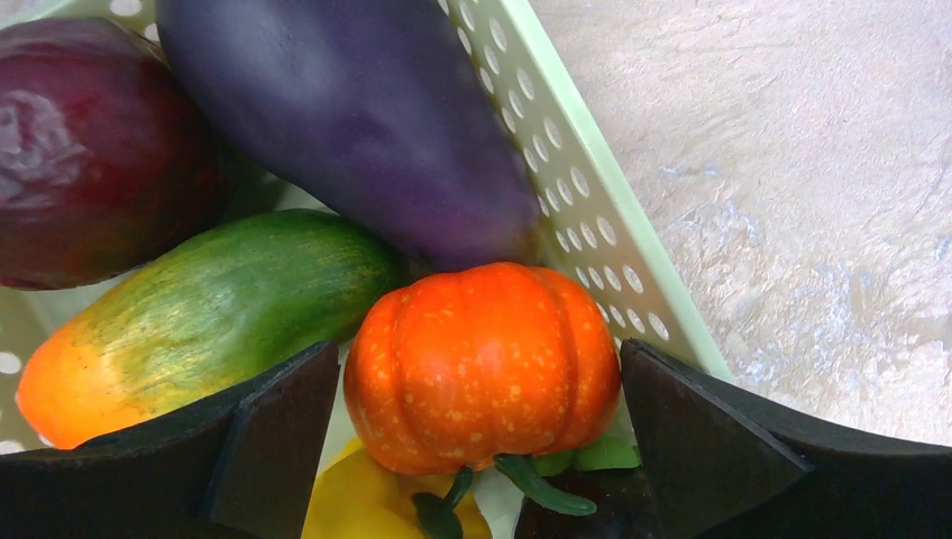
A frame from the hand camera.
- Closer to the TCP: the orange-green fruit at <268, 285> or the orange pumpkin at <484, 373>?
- Pretty sure it's the orange pumpkin.
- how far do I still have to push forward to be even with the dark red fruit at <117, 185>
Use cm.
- Around 2.7 cm to go.
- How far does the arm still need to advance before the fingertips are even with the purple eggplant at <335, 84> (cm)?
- 4.2 cm from the fingertips.
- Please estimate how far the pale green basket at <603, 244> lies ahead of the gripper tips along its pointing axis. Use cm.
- Approximately 1.9 cm.
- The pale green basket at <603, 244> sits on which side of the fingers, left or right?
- My answer: right.
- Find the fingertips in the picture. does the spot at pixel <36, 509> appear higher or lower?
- The spot at pixel <36, 509> is lower in the picture.
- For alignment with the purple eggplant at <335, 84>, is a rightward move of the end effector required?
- no
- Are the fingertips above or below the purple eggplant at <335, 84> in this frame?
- The fingertips appear below the purple eggplant at <335, 84> in the frame.
